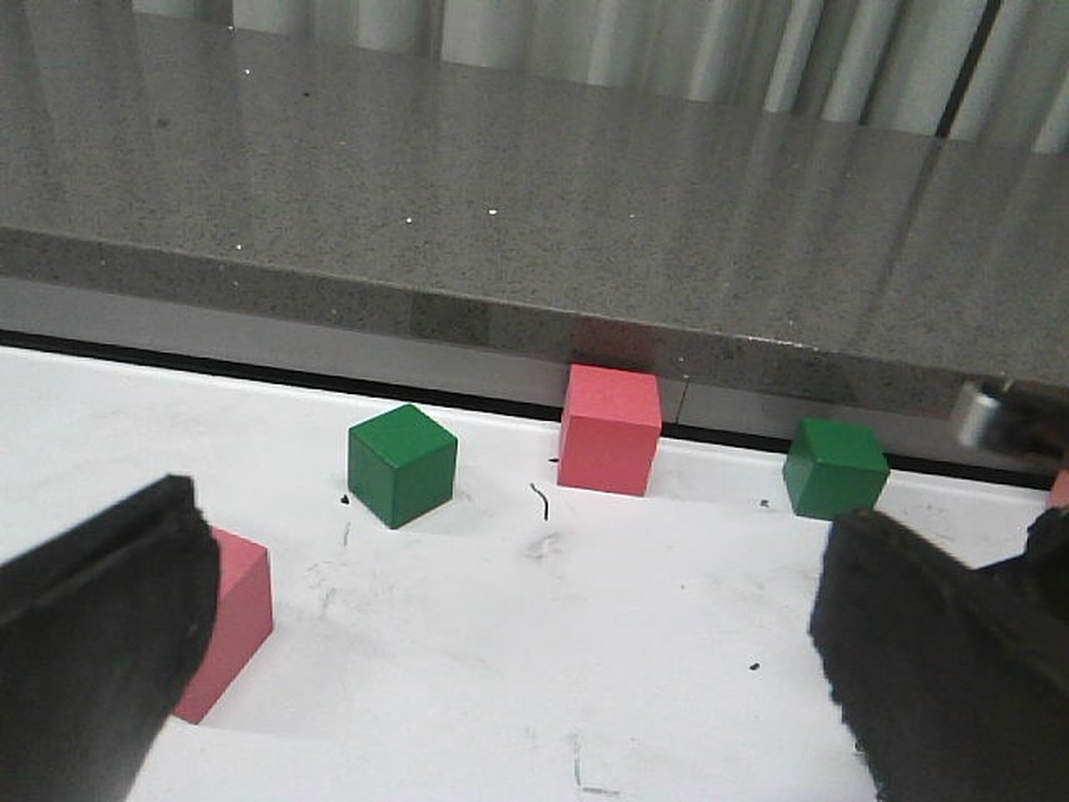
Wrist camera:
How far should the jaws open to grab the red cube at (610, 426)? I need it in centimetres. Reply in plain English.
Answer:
The red cube at (610, 426): about 6.0cm.
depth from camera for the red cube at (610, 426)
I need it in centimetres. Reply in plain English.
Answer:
It's about 51.2cm away.
